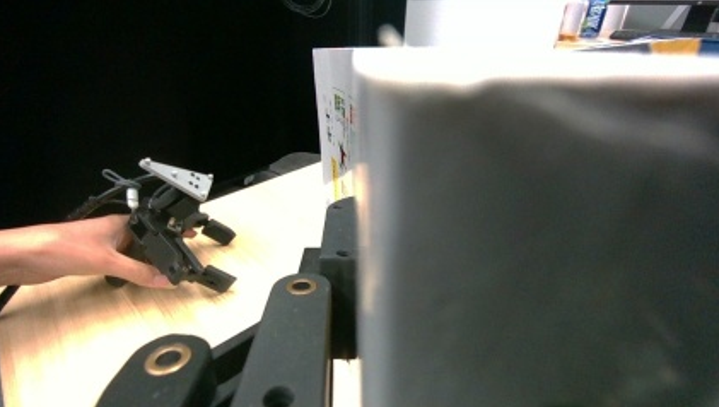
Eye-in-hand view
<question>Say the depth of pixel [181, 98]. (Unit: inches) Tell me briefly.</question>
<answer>The camera sees pixel [181, 98] at a depth of 53.7 in.</answer>
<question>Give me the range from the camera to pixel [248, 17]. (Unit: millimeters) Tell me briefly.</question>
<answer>The z-distance from the camera to pixel [248, 17] is 1421 mm.</answer>
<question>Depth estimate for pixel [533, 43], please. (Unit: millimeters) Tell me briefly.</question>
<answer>From the viewpoint of this photo, pixel [533, 43] is 1394 mm away.</answer>
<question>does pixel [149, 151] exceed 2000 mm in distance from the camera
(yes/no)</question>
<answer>no</answer>
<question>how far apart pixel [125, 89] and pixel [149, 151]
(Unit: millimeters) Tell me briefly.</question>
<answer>Pixel [125, 89] and pixel [149, 151] sit about 231 mm from each other.</answer>
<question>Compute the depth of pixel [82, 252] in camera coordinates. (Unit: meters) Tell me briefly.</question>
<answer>The distance between the lens and pixel [82, 252] is 0.368 m.</answer>
